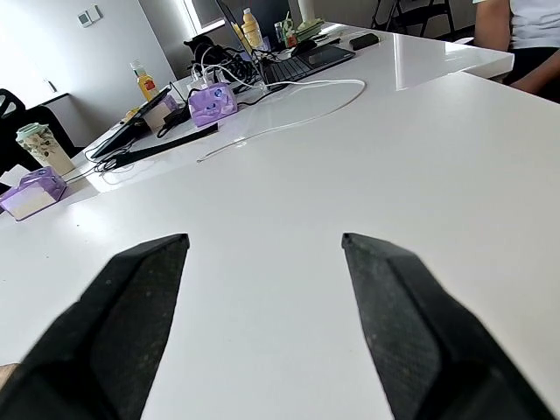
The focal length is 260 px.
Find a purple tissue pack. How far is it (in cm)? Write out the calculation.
Pixel: (39, 190)
Edge pixels: (24, 177), (41, 209)
Size in the image = sqrt((41 - 24)^2 + (209 - 177)^2) = 36 px
Real size ≈ 8.3 cm
Distance from the camera = focal length * real size / size in the image = 260 * 8.3 / 36 = 59.9 cm
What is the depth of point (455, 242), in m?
0.196
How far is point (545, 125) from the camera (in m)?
0.258
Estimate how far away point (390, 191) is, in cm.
26.0
